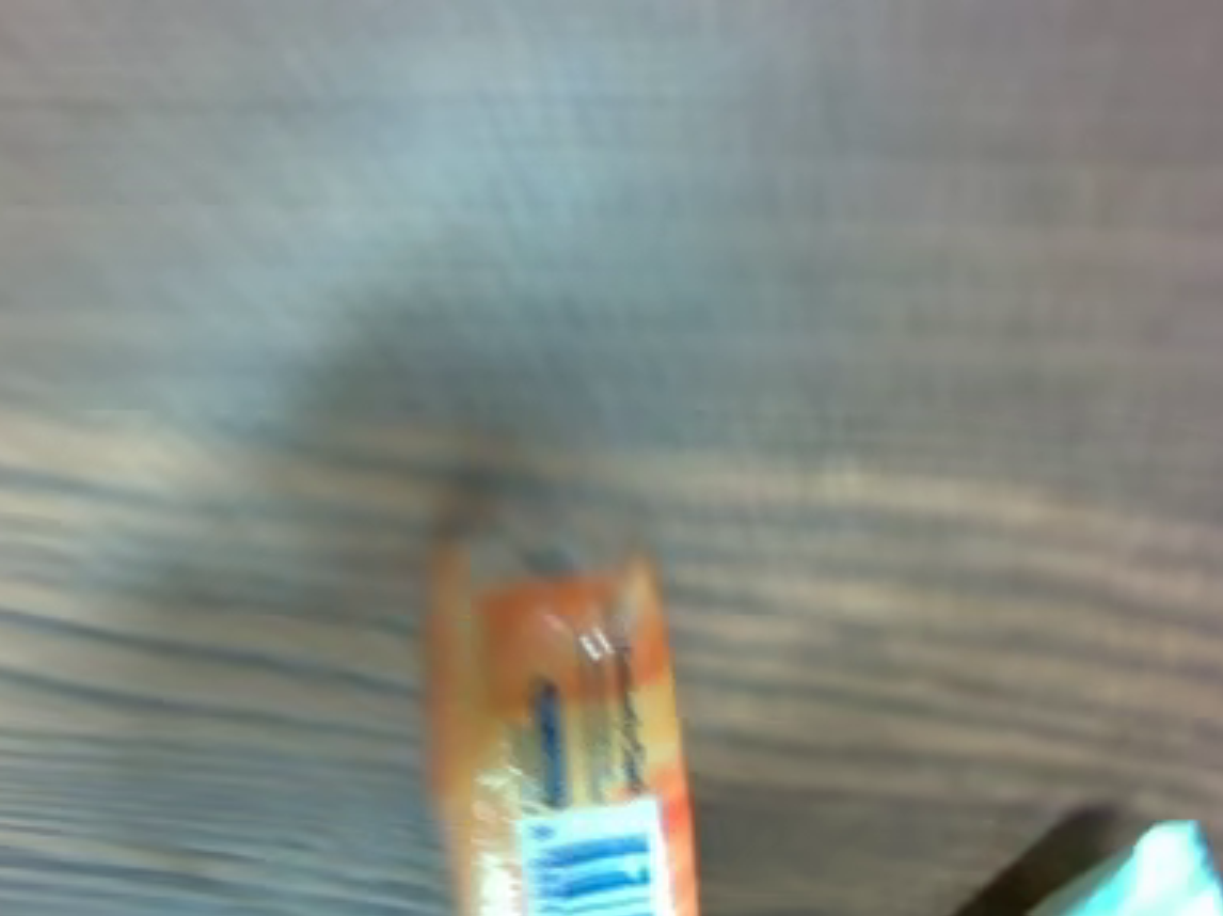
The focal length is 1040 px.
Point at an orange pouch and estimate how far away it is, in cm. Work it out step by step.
Location: (552, 699)
Endpoints: (451, 857), (691, 839)
Apparent span = sqrt((691 - 451)**2 + (857 - 839)**2) = 241 px
True span ~ 2.7 cm
Distance from the camera = focal length * true span / apparent span = 1040 * 2.7 / 241 = 11.7 cm
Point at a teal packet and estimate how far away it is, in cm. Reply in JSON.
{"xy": [1144, 911], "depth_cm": 15.3}
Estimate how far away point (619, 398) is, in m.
0.161
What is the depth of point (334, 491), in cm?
16.1
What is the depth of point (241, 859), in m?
0.169
